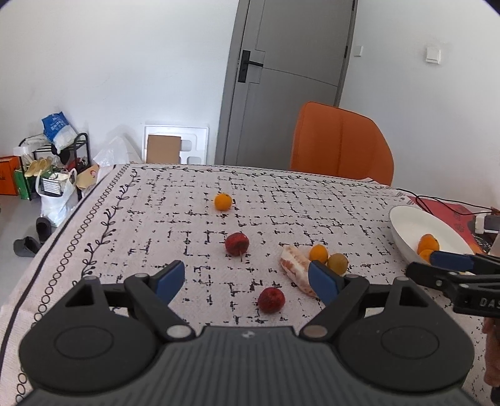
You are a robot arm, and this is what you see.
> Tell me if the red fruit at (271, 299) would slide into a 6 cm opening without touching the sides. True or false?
true
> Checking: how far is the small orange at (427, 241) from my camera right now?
28.0 cm
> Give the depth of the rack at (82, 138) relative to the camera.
135.6 cm
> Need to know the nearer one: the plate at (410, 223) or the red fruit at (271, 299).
the red fruit
